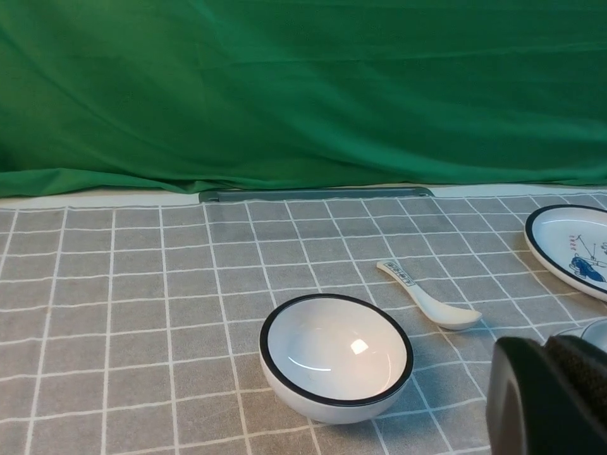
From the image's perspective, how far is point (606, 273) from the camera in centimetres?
62.3

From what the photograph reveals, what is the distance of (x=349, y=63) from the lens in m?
0.641

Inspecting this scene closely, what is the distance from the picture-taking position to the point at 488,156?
75.8 cm

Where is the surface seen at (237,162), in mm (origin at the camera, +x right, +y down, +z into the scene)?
(-78, -77, 682)

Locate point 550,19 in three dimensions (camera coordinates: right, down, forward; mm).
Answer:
(290, -244, 670)

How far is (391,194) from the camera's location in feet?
2.386

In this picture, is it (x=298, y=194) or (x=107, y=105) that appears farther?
(x=298, y=194)

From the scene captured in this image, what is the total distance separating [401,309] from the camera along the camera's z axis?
543 millimetres

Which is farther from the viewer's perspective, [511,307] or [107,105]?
[107,105]

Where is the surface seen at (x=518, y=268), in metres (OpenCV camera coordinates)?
(0.234, 0.045, 0.620)

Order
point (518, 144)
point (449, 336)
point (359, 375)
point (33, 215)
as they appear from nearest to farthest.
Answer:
point (359, 375) → point (449, 336) → point (33, 215) → point (518, 144)

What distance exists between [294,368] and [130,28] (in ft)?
1.224

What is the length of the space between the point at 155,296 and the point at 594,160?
2.086 ft

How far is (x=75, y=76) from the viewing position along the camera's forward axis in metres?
0.590

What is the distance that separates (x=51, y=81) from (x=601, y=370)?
1.983 feet

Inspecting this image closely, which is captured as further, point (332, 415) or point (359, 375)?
point (359, 375)

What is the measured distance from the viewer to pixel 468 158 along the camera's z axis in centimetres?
75.1

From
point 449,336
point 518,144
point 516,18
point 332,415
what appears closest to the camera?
point 332,415

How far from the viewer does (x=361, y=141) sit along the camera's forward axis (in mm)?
700

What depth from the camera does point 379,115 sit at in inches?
26.98

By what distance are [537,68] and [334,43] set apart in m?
0.266

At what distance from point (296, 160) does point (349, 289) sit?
0.203 m

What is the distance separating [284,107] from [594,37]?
0.393m
